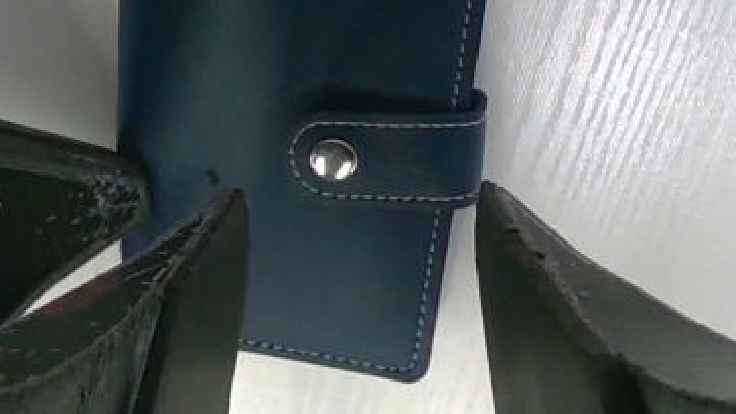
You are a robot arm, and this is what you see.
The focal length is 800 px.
<question>With respect to the gripper, is the card holder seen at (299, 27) located on the left or on the right?</question>
<answer>left</answer>
